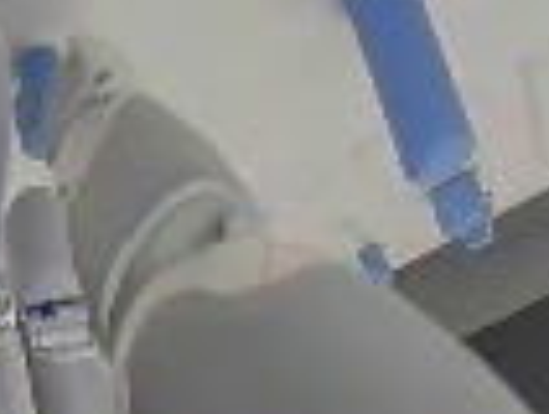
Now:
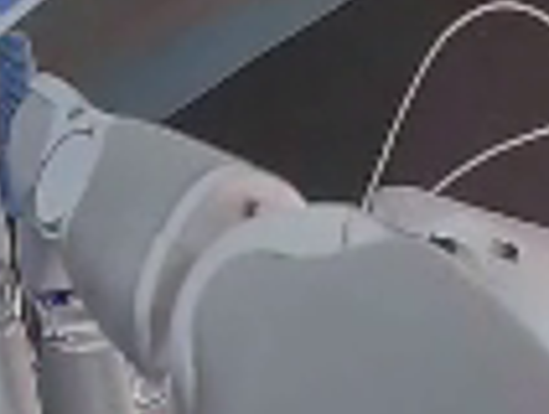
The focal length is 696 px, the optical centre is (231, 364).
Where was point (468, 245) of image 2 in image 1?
out of view
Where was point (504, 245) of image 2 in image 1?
out of view
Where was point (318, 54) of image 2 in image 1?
out of view
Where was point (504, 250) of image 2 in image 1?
out of view
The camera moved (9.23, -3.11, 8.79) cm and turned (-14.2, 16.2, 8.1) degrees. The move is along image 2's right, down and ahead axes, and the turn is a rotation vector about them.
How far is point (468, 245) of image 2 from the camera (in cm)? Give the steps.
In image 1: out of view, so can't triangulate
Depth by eye: about 36.2 cm
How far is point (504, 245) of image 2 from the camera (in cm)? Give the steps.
In image 1: out of view, so can't triangulate
Depth by eye: about 36.5 cm
